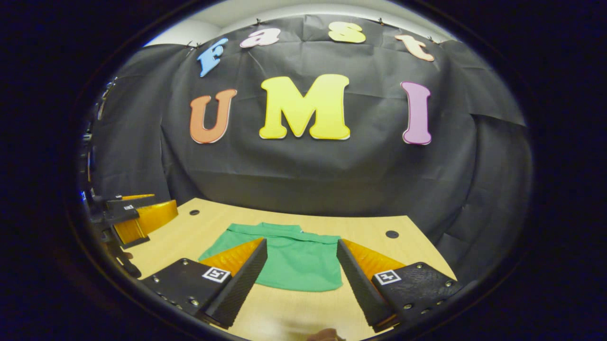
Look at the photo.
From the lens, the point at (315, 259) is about 37 centimeters away.
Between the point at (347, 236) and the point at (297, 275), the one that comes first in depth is the point at (297, 275).
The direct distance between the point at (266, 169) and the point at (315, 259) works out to 42 centimeters.
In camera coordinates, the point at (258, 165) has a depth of 61 centimeters.
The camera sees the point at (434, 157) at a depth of 49 centimeters.
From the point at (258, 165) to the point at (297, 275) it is 48 centimeters.
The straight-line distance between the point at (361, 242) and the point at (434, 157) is 52 centimeters.
